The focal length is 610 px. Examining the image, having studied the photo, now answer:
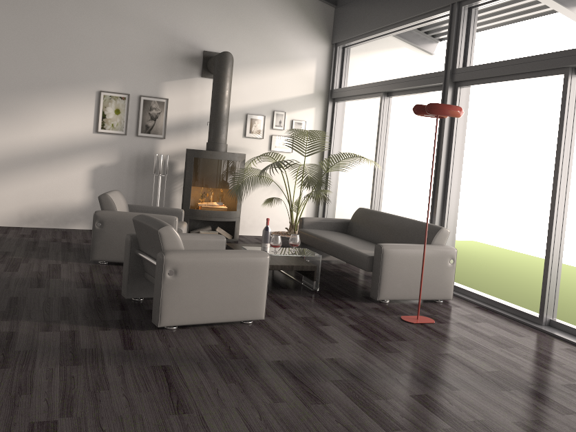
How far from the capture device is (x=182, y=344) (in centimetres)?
400

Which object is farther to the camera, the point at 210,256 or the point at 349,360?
the point at 210,256

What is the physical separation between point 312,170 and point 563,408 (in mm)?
6483

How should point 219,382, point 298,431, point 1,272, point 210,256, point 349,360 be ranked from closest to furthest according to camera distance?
point 298,431
point 219,382
point 349,360
point 210,256
point 1,272

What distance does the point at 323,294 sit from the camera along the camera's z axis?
576 centimetres

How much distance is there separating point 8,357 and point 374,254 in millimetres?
3203

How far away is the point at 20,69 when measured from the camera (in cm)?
798

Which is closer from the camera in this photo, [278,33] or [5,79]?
[5,79]

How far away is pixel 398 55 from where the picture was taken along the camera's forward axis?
388 inches

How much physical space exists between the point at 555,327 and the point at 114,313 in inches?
141

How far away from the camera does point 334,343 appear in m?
4.29

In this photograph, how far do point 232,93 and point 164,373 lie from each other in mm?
6140

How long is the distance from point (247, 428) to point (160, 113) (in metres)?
6.48

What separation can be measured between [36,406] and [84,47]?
6.36 metres

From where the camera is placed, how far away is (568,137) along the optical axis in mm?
5072

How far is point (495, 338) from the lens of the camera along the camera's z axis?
477 centimetres

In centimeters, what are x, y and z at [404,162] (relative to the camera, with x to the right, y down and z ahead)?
(196, -89, 1013)

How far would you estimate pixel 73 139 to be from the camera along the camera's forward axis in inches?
327

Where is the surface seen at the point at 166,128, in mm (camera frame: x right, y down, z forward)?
(-1736, -1250, 8726)

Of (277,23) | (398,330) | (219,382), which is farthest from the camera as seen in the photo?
(277,23)

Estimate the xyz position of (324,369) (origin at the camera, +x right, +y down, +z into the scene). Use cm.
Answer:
(22, 93, 375)

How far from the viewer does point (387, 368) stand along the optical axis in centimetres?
387

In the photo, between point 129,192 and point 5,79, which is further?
point 129,192
